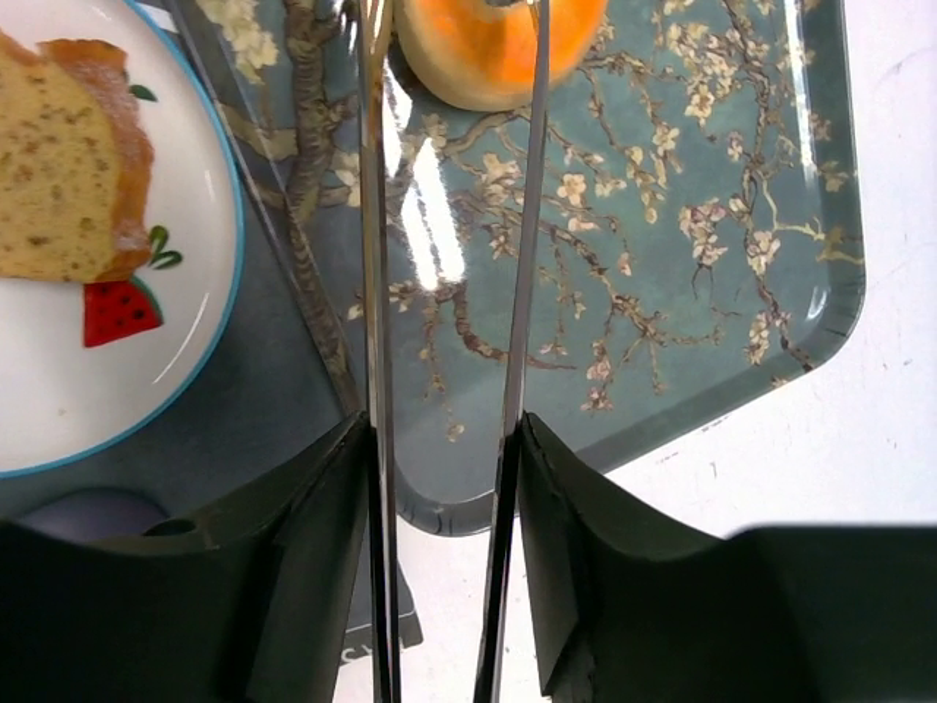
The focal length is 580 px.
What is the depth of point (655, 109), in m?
0.29
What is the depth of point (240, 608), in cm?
6.3
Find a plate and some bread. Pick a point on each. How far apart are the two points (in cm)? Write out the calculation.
Plate: pixel (73, 399), depth ~ 23.7 cm
Bread: pixel (76, 153), depth ~ 19.8 cm
Difference across the image ~ 9.3 cm
Depth difference = 23.7 - 19.8 = 3.9 cm
Straight-line distance = sqrt(difference across the image**2 + depth difference**2) = sqrt(9.3**2 + 3.9**2) = 10.1 cm
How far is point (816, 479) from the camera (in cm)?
39.8
